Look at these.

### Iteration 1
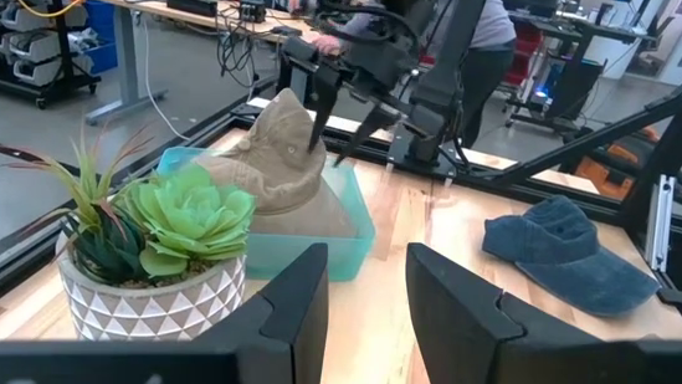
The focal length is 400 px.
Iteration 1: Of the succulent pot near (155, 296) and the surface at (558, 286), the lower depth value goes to the succulent pot near (155, 296).
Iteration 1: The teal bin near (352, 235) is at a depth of 46.4 centimeters.

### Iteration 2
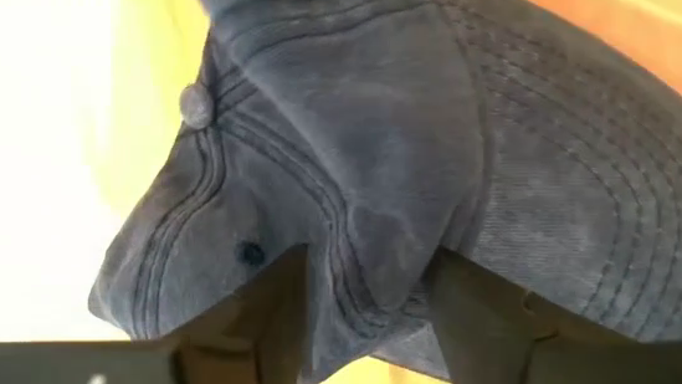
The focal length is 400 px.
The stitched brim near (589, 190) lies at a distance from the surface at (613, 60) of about 3.5 centimeters.

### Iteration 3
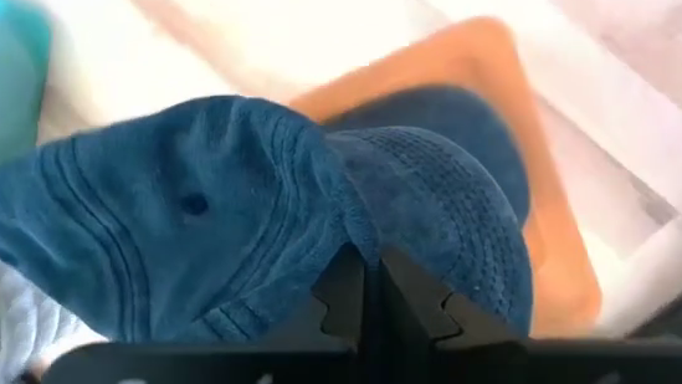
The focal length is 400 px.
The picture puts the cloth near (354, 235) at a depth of 9.9 centimeters.

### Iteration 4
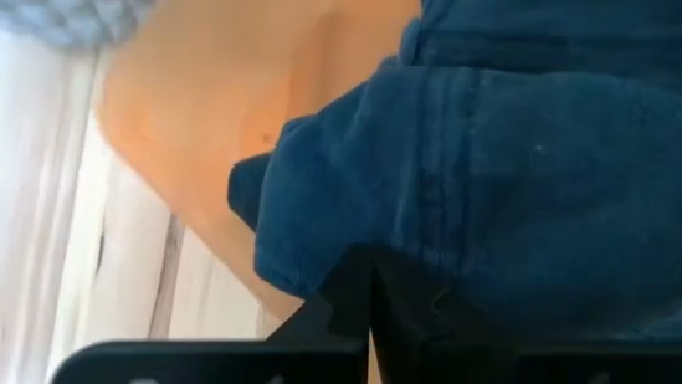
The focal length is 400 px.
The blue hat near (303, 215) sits 10.5 centimeters from the camera.
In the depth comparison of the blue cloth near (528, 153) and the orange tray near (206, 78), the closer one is the blue cloth.
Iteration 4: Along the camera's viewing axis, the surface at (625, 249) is 9.0 centimeters out.
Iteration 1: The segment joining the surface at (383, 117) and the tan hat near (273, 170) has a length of 13.3 centimeters.

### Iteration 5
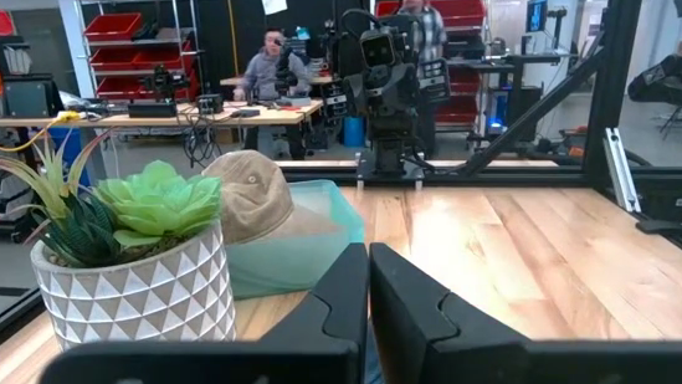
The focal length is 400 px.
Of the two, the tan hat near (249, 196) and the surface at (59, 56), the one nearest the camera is the tan hat near (249, 196).
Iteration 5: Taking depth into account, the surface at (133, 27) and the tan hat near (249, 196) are 479.8 centimeters apart.
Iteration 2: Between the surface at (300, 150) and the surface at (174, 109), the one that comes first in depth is the surface at (300, 150).
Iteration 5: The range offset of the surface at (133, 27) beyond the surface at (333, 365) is 430.6 centimeters.
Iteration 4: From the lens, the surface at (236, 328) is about 18.0 centimeters away.
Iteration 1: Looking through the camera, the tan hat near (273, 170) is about 44.6 centimeters away.
